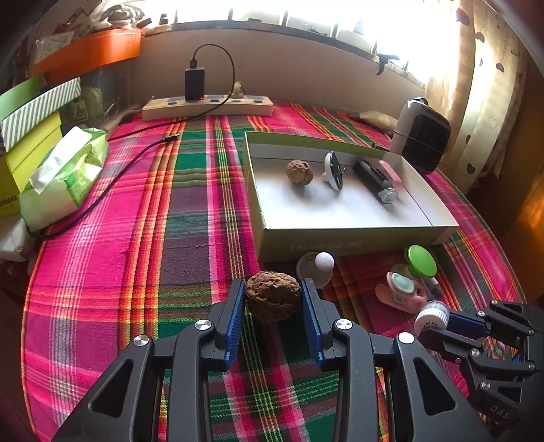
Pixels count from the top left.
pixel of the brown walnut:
(x=272, y=295)
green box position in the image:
(x=339, y=240)
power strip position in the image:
(x=207, y=105)
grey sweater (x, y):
not found
